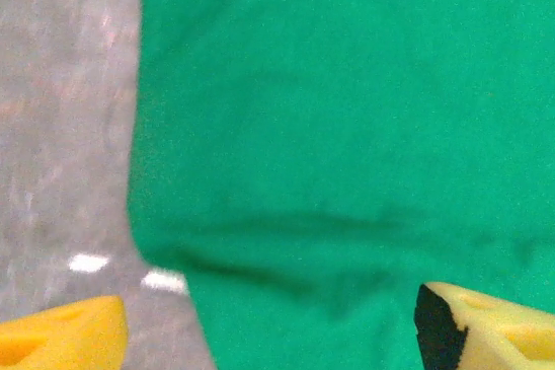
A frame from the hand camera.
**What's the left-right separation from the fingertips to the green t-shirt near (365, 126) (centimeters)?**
right: 4.6 centimeters

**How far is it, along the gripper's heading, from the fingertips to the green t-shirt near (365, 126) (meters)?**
about 0.112 meters

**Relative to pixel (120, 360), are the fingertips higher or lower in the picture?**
higher

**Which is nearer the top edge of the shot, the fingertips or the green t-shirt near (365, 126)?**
the green t-shirt near (365, 126)

